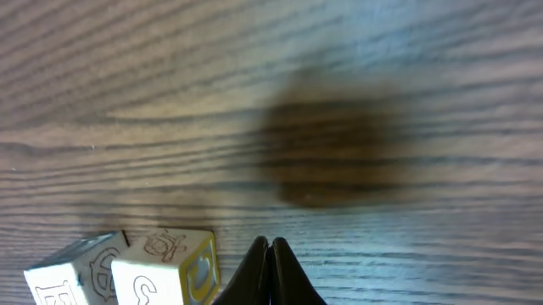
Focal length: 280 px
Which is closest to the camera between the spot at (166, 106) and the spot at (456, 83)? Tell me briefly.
The spot at (456, 83) is nearer.
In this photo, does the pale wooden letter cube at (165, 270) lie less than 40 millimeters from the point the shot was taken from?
no
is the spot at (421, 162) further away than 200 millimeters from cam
no
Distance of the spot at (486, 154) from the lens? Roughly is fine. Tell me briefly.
It's roughly 94 millimeters from the lens.
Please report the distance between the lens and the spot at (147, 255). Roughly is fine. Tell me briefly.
Approximately 109 millimeters.
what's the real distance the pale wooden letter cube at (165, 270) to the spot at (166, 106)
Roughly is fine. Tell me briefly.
Best guess: 67 millimeters.
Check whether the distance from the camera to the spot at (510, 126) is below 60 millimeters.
no
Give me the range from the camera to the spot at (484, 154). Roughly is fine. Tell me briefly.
I'd estimate 95 millimeters.
